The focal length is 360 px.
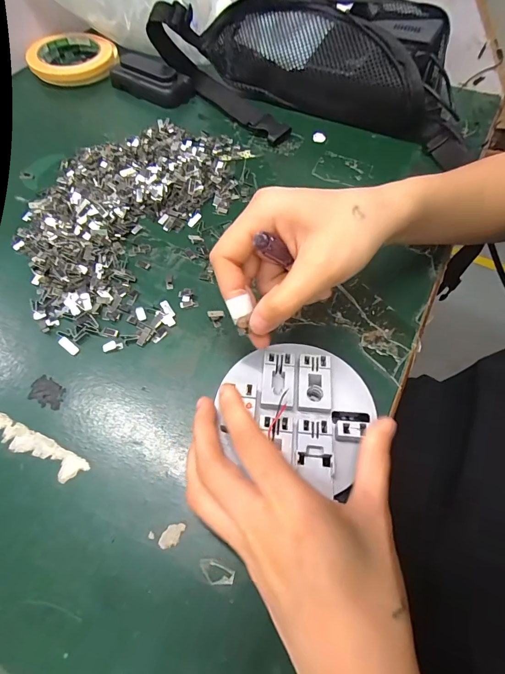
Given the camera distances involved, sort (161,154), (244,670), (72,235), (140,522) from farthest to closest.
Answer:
(161,154) > (72,235) > (140,522) > (244,670)

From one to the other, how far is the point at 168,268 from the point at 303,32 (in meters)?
0.32

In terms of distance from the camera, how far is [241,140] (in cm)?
40.5

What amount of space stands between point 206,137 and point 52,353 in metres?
0.29

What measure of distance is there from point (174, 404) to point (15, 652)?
5.83 inches

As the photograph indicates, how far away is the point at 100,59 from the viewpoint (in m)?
0.46

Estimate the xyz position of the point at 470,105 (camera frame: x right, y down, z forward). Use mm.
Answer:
(265, -282, 441)

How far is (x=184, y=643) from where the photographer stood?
0.615ft

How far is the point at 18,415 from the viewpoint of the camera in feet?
0.81

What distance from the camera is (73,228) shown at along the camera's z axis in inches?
12.54

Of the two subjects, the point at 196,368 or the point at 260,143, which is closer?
the point at 196,368

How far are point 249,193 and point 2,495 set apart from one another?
1.030 feet

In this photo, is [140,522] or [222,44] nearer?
[140,522]

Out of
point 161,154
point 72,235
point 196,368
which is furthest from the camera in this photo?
point 161,154

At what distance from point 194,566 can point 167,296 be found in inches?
7.44

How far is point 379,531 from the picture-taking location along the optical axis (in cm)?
17.1

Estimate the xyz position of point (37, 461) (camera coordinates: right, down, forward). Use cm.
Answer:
(-13.7, 7.9, 23.2)

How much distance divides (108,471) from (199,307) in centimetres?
13.5

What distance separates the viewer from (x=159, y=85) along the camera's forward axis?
0.43 meters

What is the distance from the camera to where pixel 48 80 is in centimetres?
45.6

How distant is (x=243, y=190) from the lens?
0.36m

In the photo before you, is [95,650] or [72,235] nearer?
[95,650]

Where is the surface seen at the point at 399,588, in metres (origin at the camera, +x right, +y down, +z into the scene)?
(0.064, 0.110, 0.158)
